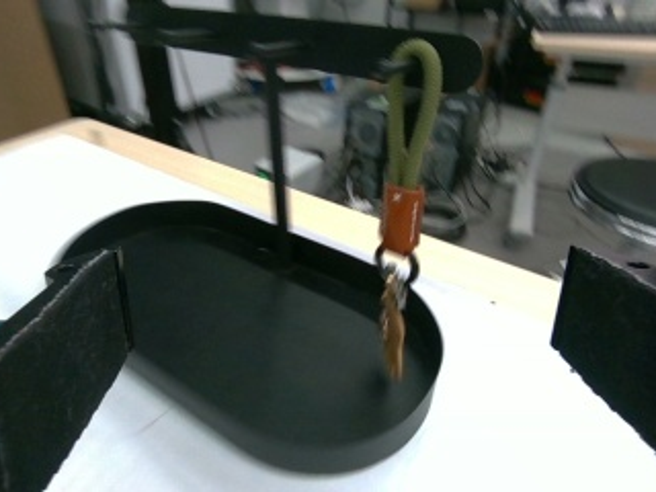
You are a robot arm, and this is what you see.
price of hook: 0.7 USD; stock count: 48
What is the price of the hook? 0.7 USD
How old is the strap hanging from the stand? I can't tell its age from the photo.
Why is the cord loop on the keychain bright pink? It isn't pink; it's olive green.
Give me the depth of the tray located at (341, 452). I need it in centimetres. About 21.5 centimetres.
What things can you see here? A black oval tray with an upright stand, a green cord keychain with a key hanging from it, a white tabletop with a wooden edge, black gripper fingers, and blurry equipment and cables behind.
